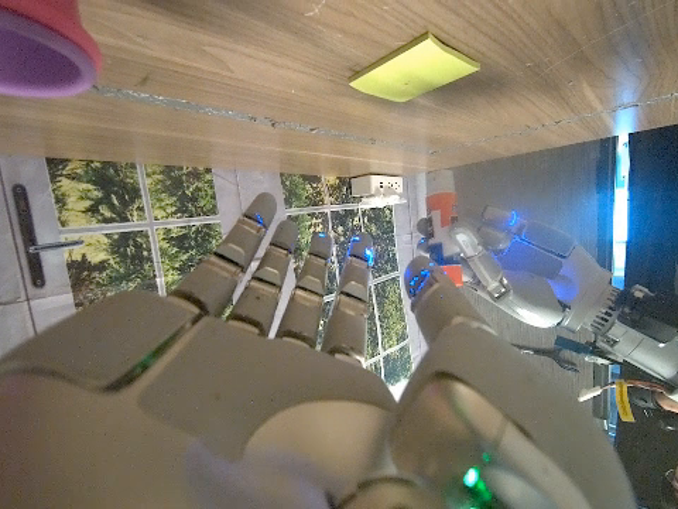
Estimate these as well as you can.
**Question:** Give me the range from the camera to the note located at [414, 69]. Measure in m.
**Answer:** 0.259 meters

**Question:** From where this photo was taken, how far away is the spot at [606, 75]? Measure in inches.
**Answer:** 12.6 inches

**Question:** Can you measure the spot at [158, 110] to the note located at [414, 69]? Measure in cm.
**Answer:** 23.6 centimeters

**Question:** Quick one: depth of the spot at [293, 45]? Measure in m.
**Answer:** 0.219 meters

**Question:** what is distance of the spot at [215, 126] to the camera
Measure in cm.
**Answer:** 35.8 centimeters

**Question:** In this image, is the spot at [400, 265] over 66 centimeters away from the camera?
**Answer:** yes

